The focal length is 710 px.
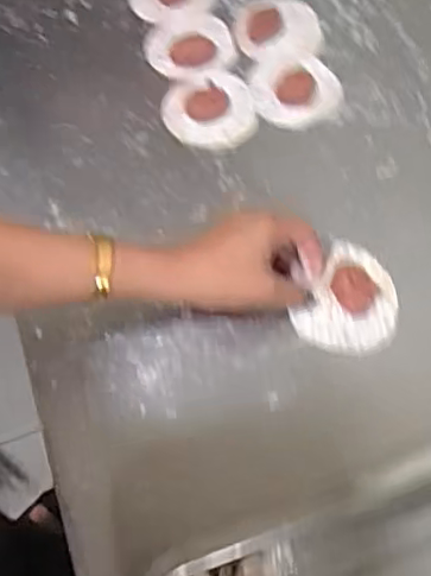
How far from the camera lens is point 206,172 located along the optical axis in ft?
1.989

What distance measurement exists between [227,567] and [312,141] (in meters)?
0.344

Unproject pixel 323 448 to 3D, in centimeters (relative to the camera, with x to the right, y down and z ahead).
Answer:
(7.3, 10.7, 50.2)

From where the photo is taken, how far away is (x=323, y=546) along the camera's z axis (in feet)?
1.581

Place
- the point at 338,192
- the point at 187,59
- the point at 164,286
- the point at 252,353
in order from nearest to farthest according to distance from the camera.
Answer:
1. the point at 164,286
2. the point at 252,353
3. the point at 338,192
4. the point at 187,59

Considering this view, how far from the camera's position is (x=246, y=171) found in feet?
1.990

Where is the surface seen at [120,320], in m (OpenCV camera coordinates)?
(-0.074, 0.024, 0.558)

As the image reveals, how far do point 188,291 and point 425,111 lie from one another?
11.39 inches

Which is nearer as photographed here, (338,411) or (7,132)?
(338,411)

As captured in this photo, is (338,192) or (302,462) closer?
(302,462)

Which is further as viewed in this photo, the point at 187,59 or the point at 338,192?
the point at 187,59

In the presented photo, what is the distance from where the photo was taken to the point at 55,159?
2.021 ft

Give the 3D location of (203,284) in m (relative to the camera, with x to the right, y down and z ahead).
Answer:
(-0.008, -0.003, 0.491)

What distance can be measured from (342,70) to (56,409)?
1.293 ft

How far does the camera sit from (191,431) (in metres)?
0.529

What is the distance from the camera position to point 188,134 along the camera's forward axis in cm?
62.0

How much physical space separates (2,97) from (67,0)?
13.7 cm

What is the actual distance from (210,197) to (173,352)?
13.7 cm

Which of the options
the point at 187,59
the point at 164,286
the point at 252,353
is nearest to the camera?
the point at 164,286

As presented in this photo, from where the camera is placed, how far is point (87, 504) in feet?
1.689

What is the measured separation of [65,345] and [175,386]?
89mm

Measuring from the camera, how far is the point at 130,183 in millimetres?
604

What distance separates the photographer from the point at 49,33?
2.228ft
